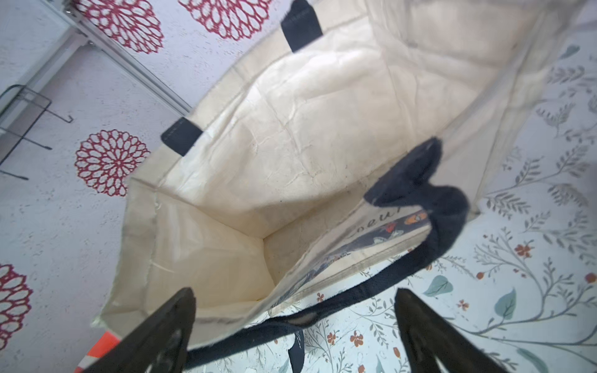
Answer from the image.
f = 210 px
Along the camera's viewing axis, the spot at (71,253) is forty-nine centimetres out.
Taking depth into account, the spot at (71,253) and the spot at (497,311) are seventy-nine centimetres apart.
From the look of it, the spot at (359,361) is twenty-six centimetres from the camera.
Looking through the camera, the spot at (198,285) is about twenty-four centimetres away.
In terms of distance to the camera, between the spot at (497,311) and the spot at (359,348) the larger belongs to the spot at (359,348).
The Euclidean distance from the spot at (198,285) to the spot at (80,338) measures fifty-two centimetres.
As the crow flies, the spot at (359,348) to the spot at (513,345) is sixteen centimetres.
